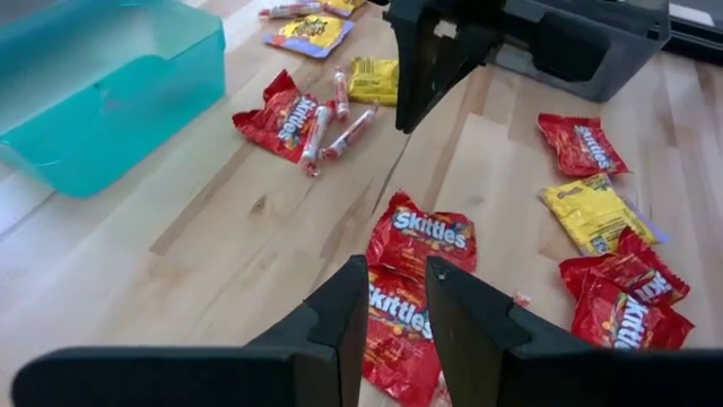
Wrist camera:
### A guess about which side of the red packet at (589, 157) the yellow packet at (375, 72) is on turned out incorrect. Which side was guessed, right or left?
right

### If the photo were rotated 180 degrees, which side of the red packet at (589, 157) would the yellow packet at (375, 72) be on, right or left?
right

